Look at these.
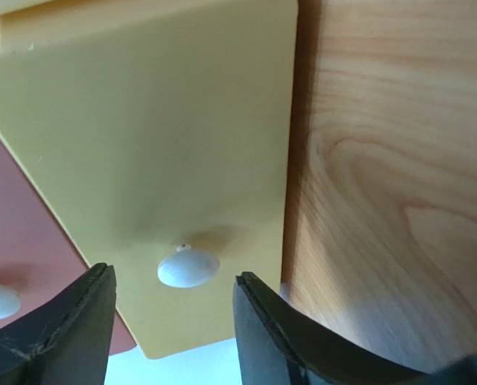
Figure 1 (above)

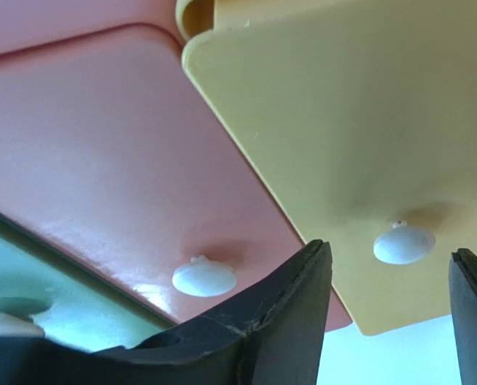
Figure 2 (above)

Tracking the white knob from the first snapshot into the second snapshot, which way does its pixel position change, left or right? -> right
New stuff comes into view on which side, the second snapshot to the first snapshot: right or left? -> right
